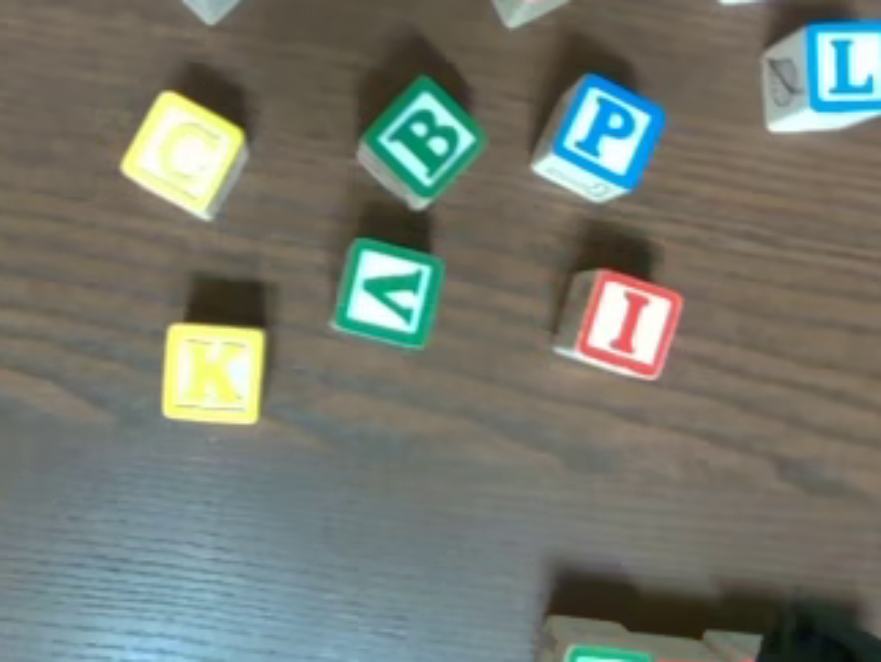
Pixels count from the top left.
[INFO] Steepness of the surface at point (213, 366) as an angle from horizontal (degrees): 1°
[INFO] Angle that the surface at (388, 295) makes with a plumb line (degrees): 89°
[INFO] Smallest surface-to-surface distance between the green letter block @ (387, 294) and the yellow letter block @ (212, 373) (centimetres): 2.3 cm
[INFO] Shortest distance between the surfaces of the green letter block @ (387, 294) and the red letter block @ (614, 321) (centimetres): 4.6 cm
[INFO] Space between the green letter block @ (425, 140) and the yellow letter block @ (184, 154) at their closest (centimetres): 3.7 cm
